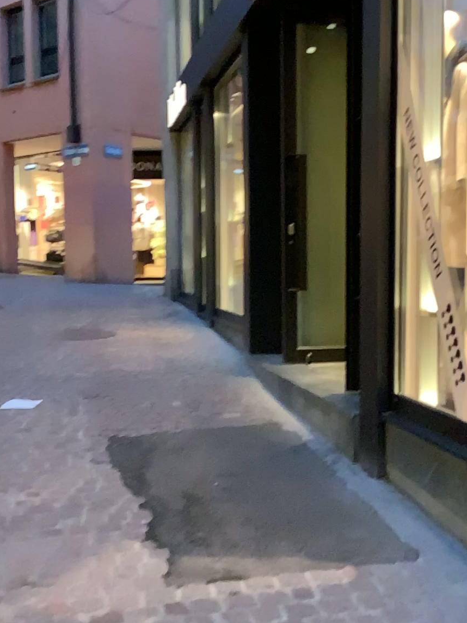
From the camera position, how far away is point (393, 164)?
3.91 metres

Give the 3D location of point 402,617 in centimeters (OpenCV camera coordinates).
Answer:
(51, 92, 258)

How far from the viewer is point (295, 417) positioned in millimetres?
4676

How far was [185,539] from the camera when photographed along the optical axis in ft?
10.6

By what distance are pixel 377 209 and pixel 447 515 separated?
4.68 feet

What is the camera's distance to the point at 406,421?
12.3 ft

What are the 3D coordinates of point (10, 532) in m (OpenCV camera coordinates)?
(-0.86, 0.85, 3.35)

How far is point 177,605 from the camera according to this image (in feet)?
8.92

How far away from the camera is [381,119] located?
389cm

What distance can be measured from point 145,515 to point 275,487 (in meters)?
0.62

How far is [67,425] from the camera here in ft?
15.3

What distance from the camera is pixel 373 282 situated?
3.98 metres

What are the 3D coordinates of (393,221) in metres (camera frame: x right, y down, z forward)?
(0.74, -0.41, 3.96)

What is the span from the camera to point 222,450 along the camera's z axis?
424cm
